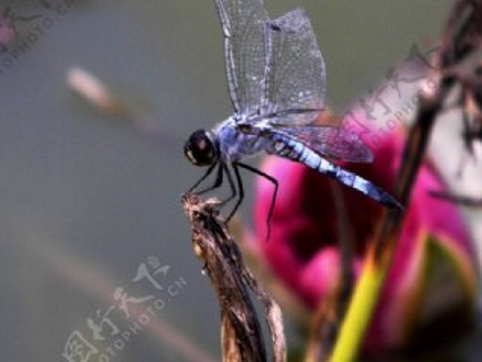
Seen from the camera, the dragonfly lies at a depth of three hundred thirty-eight millimetres.
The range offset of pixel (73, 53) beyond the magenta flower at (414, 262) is one hundred sixty-three millimetres.
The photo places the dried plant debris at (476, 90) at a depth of three hundred sixty-one millimetres.
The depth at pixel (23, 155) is five hundred three millimetres.
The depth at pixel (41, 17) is five hundred sixty-eight millimetres.
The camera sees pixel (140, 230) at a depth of four hundred sixty-seven millimetres.
